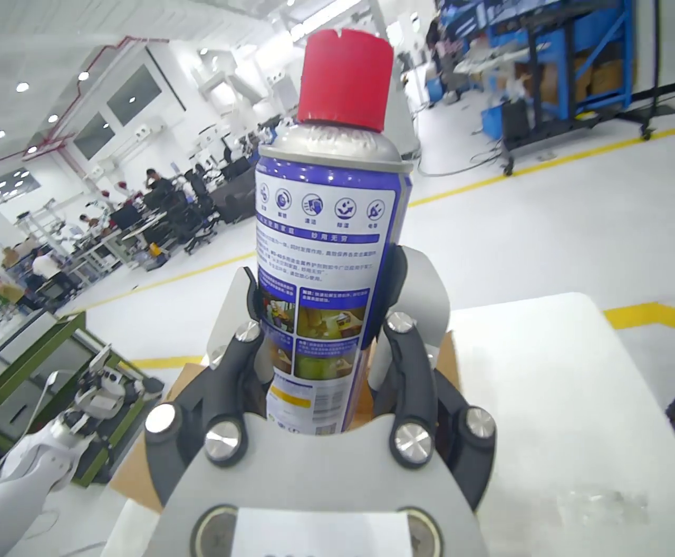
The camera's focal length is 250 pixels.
1. Looking at the red cap @ 348,66, how wide is it (cm)? Roughly is fine.
3 centimetres
2. camera to the red cap @ 348,66 distance pls
(in cm) Roughly is fine.
8 centimetres
3. How much distance lies between the red cap @ 348,66 and the spray can @ 334,184, point to point (cm)? Roughly is fine.
4 centimetres
